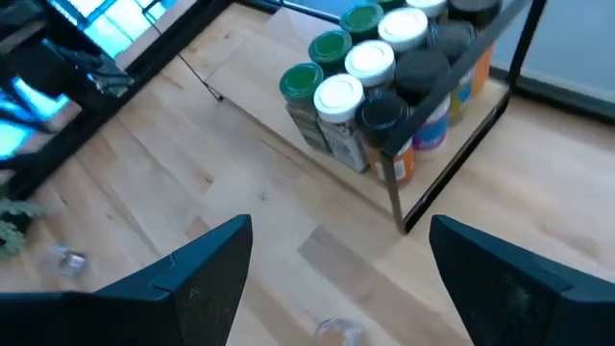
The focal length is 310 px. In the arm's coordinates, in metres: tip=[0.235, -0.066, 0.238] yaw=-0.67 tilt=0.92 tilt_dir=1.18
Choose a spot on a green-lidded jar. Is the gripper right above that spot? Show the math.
Green-lidded jar: at (332, 44)
Going straight down, the gripper lands at: (405, 306)
Error right in the image ≈ -0.028 m
Error up in the image ≈ 0.225 m
Image right, in the arm's axes = (cos(yaw), sin(yaw)) = (cos(-0.67), sin(-0.67)) = (0.784, -0.621)
Image up, in the arm's axes = (-sin(yaw), cos(yaw)) = (0.621, 0.784)
Move = error right × image right + error up × image up = -0.028 × (0.784, -0.621) + 0.225 × (0.621, 0.784) = (0.118, 0.194) m
New position = tip + move = (0.235, -0.066) + (0.118, 0.194) = (0.353, 0.128) m
Length of the move = √(0.118² + 0.194²) = 0.227 m
Lined up (within 0.02 m)? 0.227 ≥ 0.02, so no
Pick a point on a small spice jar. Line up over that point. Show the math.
Small spice jar: at (370, 58)
Going straight down, the gripper lands at: (405, 306)
Error right in the image ≈ 0.007 m (as if seen from straight overhead; perspective puts the point's pixel left of the landing spot)
Error up in the image ≈ 0.192 m
Image right, in the arm's axes = (cos(yaw), sin(yaw)) = (cos(-0.67), sin(-0.67)) = (0.784, -0.621)
Image up, in the arm's axes = (-sin(yaw), cos(yaw)) = (0.621, 0.784)
Move = error right × image right + error up × image up = 0.007 × (0.784, -0.621) + 0.192 × (0.621, 0.784) = (0.125, 0.146) m
New position = tip + move = (0.235, -0.066) + (0.125, 0.146) = (0.360, 0.080) m
Length of the move = √(0.125² + 0.146²) = 0.192 m
Lined up to begin with (within 0.02 m)? 0.192 ≥ 0.02, so no
